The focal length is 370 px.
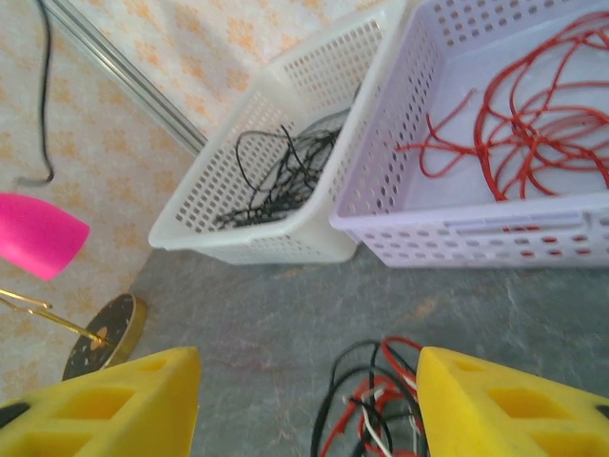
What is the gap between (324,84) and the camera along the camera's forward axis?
21.78 inches

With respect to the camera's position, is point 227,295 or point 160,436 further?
point 227,295

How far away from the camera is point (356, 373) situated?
0.29 metres

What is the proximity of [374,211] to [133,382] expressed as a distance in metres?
0.27

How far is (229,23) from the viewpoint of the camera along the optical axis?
1.884ft

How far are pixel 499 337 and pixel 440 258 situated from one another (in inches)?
2.65

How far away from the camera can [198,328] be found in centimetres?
44.9

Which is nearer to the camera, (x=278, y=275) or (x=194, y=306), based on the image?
(x=278, y=275)

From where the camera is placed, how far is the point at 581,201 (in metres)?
0.18

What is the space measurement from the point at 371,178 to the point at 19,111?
2.058 feet

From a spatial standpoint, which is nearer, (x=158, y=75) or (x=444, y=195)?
(x=444, y=195)

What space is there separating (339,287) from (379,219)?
0.12m

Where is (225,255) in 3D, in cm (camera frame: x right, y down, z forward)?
(-9.5, 3.5, 42.8)

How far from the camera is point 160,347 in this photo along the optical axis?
1.549 ft

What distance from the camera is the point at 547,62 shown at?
363 millimetres

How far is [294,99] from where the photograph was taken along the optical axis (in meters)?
0.59

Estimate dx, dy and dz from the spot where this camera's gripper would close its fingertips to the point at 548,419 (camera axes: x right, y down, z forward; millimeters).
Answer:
(38, -4, -34)

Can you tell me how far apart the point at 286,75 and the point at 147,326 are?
0.42 meters

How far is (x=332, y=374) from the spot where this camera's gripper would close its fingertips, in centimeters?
22.3

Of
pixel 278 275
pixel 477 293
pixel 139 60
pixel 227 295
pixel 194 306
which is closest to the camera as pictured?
pixel 477 293

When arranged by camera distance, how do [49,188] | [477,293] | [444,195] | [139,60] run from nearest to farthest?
[477,293], [444,195], [49,188], [139,60]

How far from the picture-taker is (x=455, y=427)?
71 mm

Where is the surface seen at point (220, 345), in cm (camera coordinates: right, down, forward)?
(-9.6, 13.1, 40.5)

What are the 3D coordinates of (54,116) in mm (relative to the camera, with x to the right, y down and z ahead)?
(-448, -192, 651)

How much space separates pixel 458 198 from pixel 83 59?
723 millimetres

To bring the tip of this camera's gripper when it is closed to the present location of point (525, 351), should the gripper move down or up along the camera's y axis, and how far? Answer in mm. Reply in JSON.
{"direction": "down", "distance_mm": 43}

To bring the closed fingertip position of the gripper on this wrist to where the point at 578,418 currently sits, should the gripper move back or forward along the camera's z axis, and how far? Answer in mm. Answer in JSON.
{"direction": "back", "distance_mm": 34}
